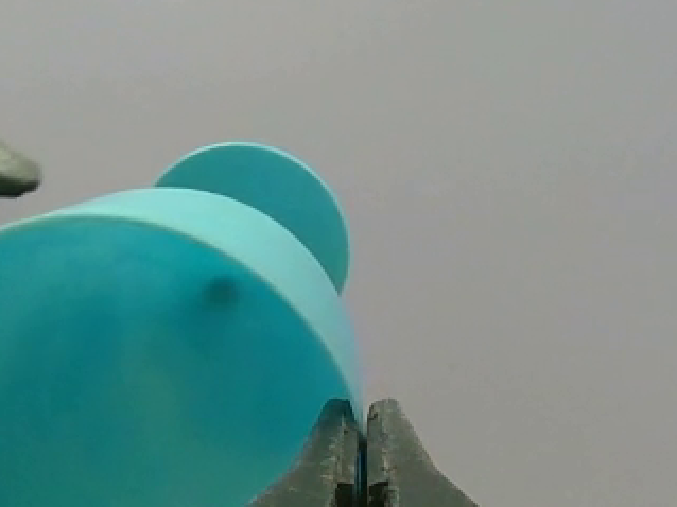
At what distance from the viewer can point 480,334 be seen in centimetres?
63.8

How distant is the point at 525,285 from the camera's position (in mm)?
634

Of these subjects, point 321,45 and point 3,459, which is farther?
point 321,45

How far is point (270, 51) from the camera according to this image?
684 millimetres

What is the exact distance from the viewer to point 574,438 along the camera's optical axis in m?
0.620

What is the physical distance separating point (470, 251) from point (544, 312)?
74 millimetres

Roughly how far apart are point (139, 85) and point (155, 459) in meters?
0.570

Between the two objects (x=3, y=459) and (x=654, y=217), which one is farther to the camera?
(x=654, y=217)

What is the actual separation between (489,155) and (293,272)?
0.520 metres

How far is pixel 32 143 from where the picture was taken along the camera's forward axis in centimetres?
71.9

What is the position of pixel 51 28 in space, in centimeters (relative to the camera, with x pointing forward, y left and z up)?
(72.5, 24.0, 18.8)

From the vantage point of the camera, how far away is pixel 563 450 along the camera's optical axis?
2.037 ft

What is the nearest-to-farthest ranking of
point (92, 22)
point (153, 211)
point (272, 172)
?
point (153, 211), point (272, 172), point (92, 22)

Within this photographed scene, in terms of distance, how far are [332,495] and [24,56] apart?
712 millimetres

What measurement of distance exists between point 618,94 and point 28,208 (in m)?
0.485

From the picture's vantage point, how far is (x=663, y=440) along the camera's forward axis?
60.8 cm

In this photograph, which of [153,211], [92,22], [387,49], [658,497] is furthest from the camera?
[92,22]

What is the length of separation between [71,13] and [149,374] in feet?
2.005

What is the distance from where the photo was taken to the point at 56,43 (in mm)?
723

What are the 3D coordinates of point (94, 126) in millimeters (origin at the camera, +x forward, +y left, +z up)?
(712, 203, 105)

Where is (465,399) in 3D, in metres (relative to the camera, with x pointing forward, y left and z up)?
(0.637, -0.099, -0.114)

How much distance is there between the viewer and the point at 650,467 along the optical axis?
0.608 meters

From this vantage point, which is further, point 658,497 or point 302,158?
point 302,158
